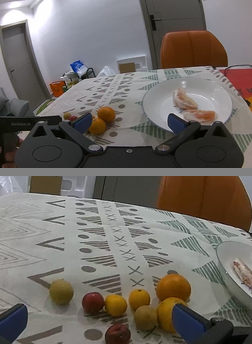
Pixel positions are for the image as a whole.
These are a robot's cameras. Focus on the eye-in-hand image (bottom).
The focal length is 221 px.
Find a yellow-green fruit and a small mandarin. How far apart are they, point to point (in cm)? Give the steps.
Yellow-green fruit: at (61, 291), depth ≈ 22.5 cm
Small mandarin: at (116, 305), depth ≈ 22.6 cm
Offset in the image plane ≈ 6.0 cm
Depth offset = 22.6 - 22.5 = 0.1 cm
Straight-line distance = √(offset in the image plane² + depth offset²) = √(6.0² + 0.1²) = 6.0 cm
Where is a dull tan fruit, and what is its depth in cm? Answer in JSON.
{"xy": [146, 317], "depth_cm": 21.5}
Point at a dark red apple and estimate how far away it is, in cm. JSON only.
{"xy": [118, 336], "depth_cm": 19.2}
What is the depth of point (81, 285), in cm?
25.5
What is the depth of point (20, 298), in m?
0.224
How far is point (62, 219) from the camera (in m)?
0.397
